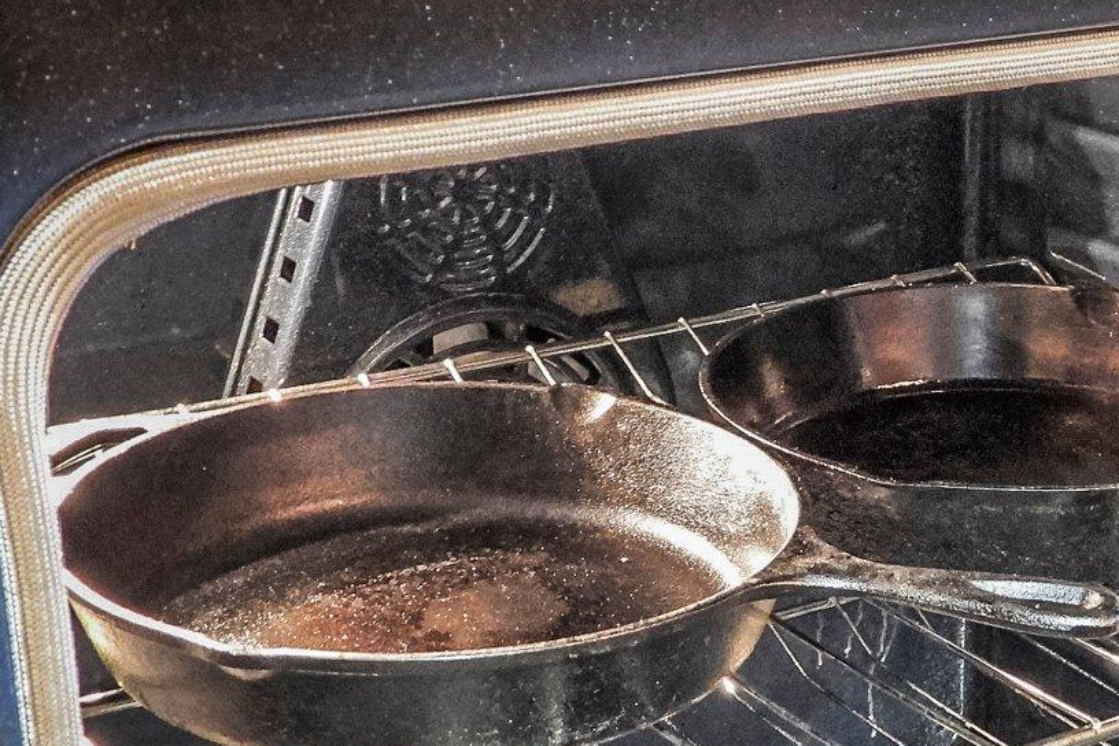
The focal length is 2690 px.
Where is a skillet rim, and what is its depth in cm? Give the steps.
Location: (420, 658)
Edge pixels: (65, 586), (801, 520)
Apparent size = √((801 − 65)² + (586 − 520)²) = 739 px
Real size ≈ 25.1 cm
Distance from the camera = focal length × real size / apparent size = 2690 × 25.1 / 739 = 91.4 cm
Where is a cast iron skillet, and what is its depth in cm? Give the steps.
Location: (455, 573)
Edge pixels: (69, 573), (1097, 590)
Apparent size = √((1097 − 69)² + (590 − 573)²) = 1028 px
Real size ≈ 41.2 cm
Distance from the camera = focal length × real size / apparent size = 2690 × 41.2 / 1028 = 107.8 cm
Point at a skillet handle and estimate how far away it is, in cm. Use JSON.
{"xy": [946, 590], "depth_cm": 93.3}
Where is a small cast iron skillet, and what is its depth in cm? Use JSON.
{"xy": [1048, 428], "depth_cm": 124.6}
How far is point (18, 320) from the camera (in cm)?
73.0
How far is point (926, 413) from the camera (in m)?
1.269
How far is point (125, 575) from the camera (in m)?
1.061
